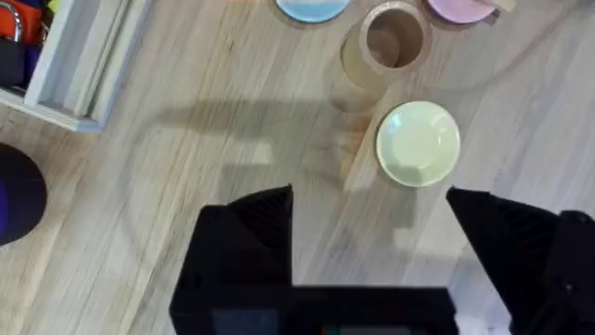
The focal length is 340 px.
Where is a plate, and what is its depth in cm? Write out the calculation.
Location: (418, 138)
Opposite edges: (417, 101), (417, 186)
Span in pixels = 186 - 101 = 85 px
True span ≈ 7.9 cm
Depth = focal length · true span / span in pixels = 340 · 7.9 / 85 = 31.6 cm
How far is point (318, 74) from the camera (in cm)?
31.4
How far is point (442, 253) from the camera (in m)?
0.336
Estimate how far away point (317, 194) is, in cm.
32.3
